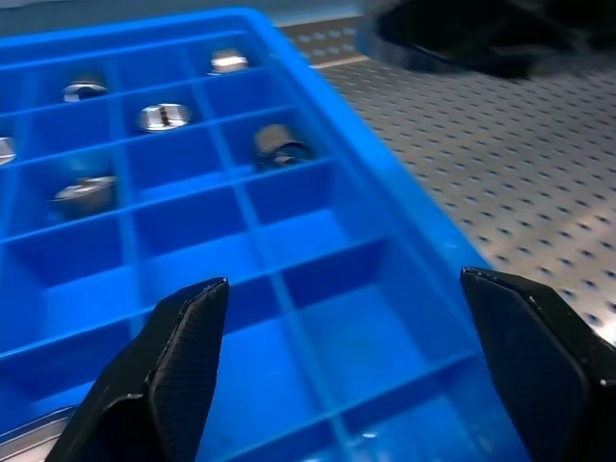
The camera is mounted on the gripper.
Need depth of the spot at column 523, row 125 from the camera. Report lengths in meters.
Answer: 0.368 metres.
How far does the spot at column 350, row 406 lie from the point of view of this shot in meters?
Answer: 0.125 metres.
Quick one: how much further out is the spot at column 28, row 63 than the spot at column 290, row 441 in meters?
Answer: 0.105 metres.
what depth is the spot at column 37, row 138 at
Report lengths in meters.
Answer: 0.210 metres.
